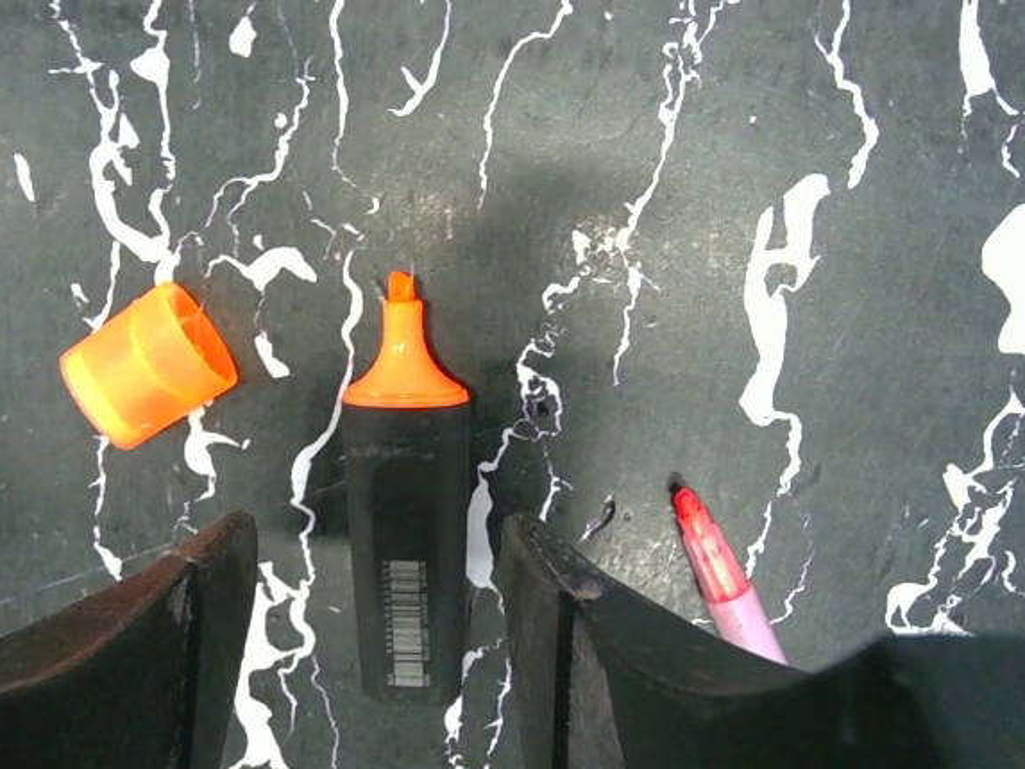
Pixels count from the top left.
Prompt: Do you know how wide the orange cap near (147, 367) is (centimetres)? Roughly is fine.
Response: 3cm.

Prompt: If I'm looking through this camera, how far away is the pink pen near (732, 599) (centimetres)? Roughly is fine.
Response: 17cm.

